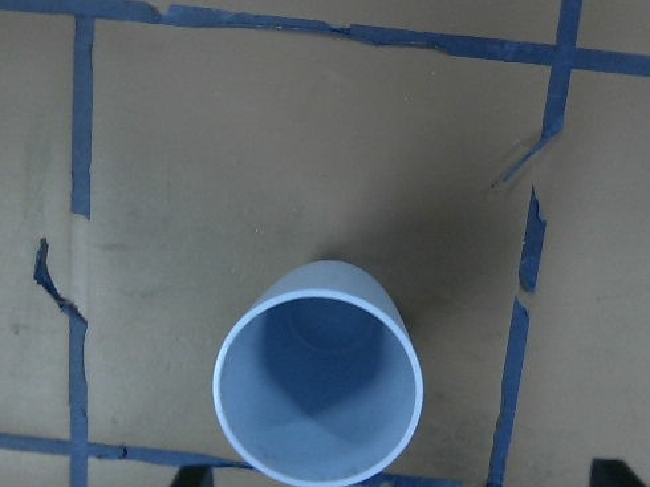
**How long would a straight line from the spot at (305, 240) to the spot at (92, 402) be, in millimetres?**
152

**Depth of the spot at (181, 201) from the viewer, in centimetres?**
32

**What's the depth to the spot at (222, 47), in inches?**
12

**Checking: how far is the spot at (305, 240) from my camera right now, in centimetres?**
32

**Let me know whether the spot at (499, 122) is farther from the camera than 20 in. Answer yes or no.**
no

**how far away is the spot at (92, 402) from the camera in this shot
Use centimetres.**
35

